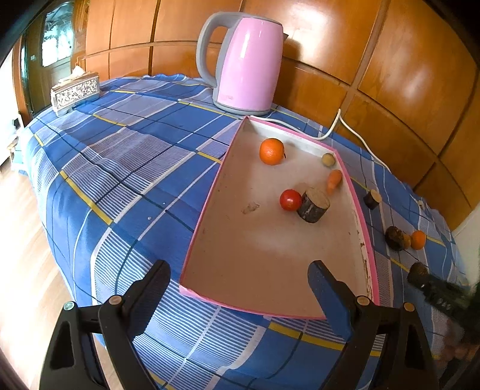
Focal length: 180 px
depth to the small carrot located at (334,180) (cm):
25.9
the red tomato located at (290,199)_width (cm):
2.5
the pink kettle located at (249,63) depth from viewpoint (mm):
286
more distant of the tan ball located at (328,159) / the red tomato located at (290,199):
tan ball
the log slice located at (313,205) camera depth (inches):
7.5
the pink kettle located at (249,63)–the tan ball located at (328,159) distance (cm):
24.7
